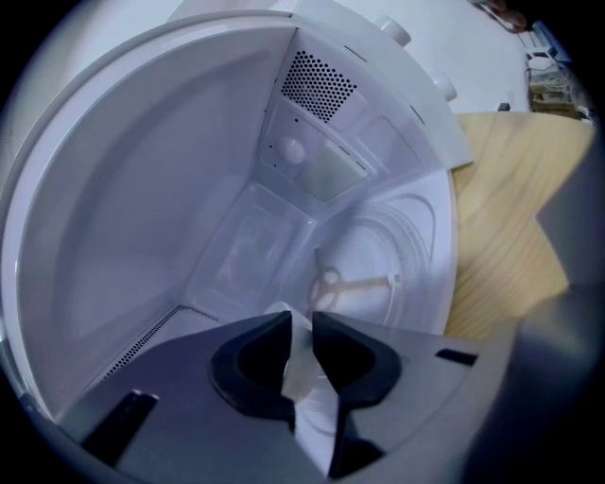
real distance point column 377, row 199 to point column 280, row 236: 20.6cm
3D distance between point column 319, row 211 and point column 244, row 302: 24.1cm
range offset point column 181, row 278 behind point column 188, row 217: 3.7cm
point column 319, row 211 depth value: 28.3cm
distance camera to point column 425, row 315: 7.3cm
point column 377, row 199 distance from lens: 16.9cm
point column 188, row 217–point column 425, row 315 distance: 26.9cm
